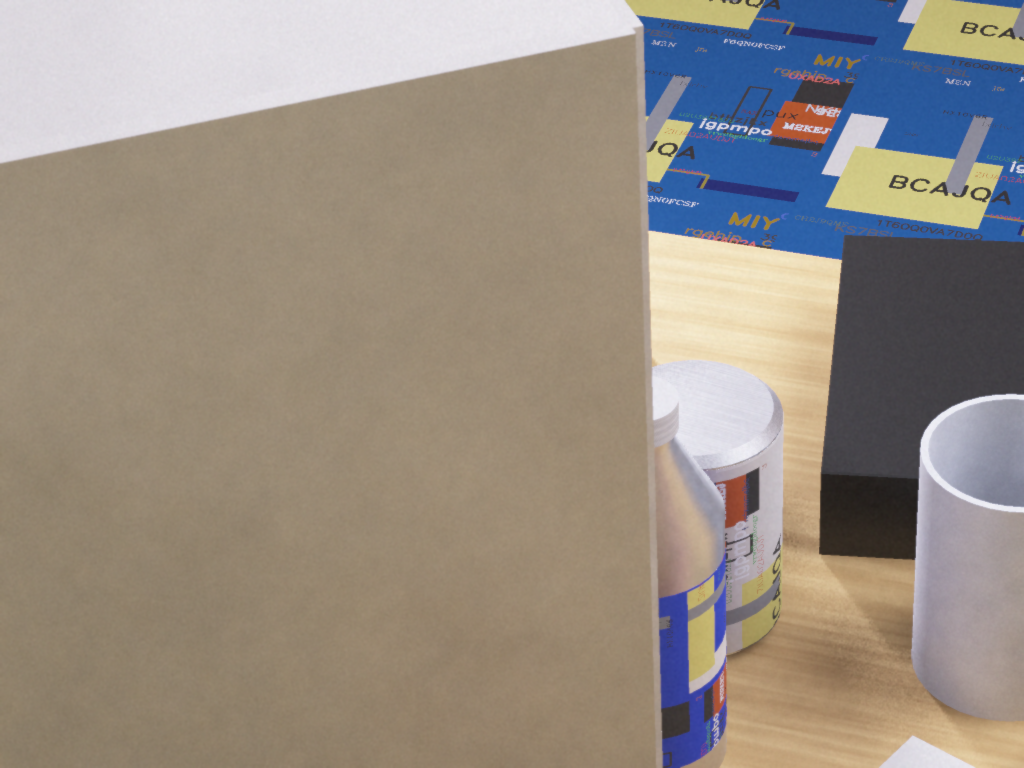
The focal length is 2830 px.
Between the surface at (561, 751) and the surface at (793, 548), what's closest to the camera?
The surface at (561, 751).
does the surface at (921, 483) sit closer to the lens than the surface at (786, 420) does
Yes.
Which would the camera see as farther away: the surface at (660, 477) or the surface at (506, 581)?
The surface at (660, 477).
What's the range from the camera to the surface at (741, 429)?
About 115.2 centimetres.
The surface at (921, 483) is how far from the surface at (786, 420)?
About 20.6 centimetres.
